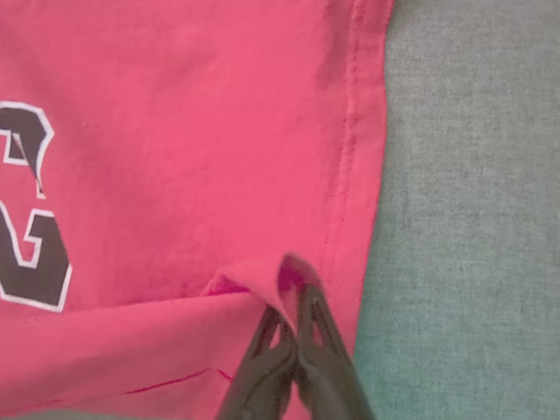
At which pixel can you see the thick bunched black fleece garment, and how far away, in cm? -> This image doesn't seem to have a thick bunched black fleece garment in it.
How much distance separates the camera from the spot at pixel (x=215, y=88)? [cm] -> 18.2cm.
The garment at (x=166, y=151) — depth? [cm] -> 17.6cm.
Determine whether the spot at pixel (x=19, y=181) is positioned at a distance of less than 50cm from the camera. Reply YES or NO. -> YES.
